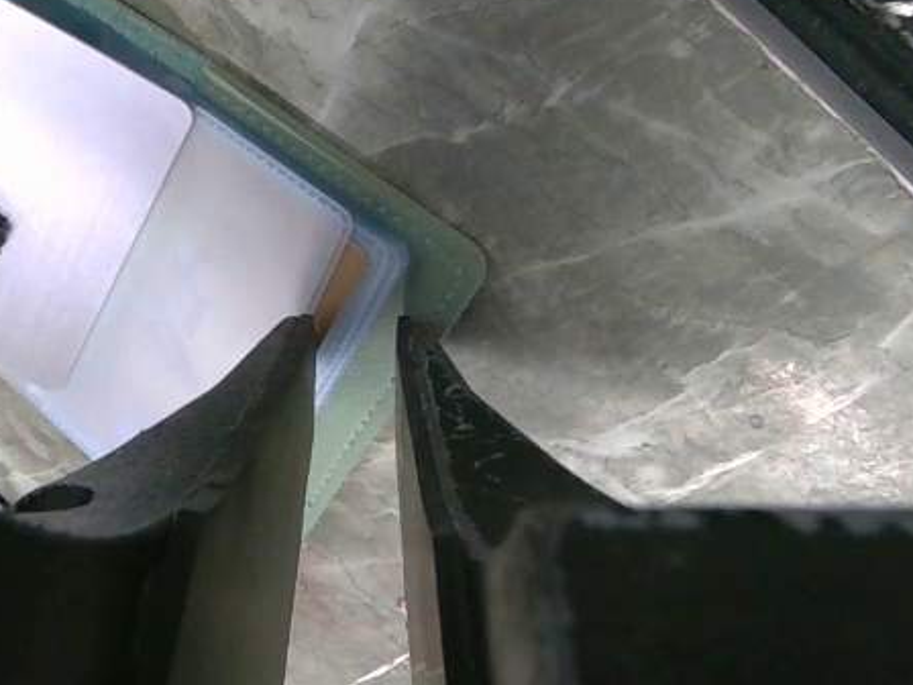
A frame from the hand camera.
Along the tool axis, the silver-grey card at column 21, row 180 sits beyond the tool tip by 28 mm.
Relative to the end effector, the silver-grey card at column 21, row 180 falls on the left.
